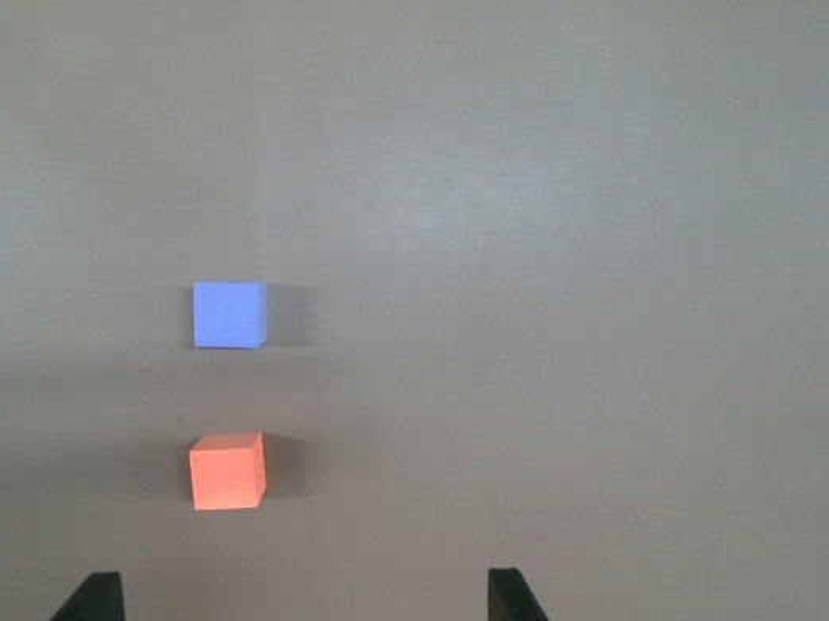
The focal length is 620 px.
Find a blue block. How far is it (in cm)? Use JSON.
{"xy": [227, 308], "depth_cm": 57.0}
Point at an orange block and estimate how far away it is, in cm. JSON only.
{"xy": [227, 463], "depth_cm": 60.3}
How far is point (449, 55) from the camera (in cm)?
59.0
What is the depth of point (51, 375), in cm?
64.8
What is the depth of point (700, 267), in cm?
61.5
